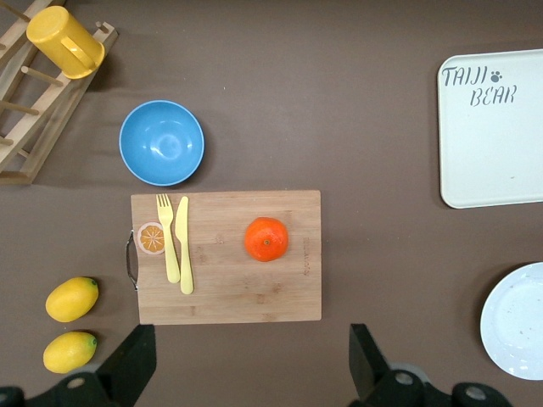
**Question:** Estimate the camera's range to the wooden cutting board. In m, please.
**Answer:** Looks like 0.587 meters.

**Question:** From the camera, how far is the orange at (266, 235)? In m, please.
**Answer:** It's roughly 0.520 meters from the lens.

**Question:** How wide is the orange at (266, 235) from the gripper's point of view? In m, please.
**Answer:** Close to 0.070 meters.

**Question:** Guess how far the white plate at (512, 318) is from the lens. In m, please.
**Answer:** Depth: 0.615 meters.

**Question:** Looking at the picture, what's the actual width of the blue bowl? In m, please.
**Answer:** Just about 0.135 meters.

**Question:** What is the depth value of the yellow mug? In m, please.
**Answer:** That's 0.436 meters.

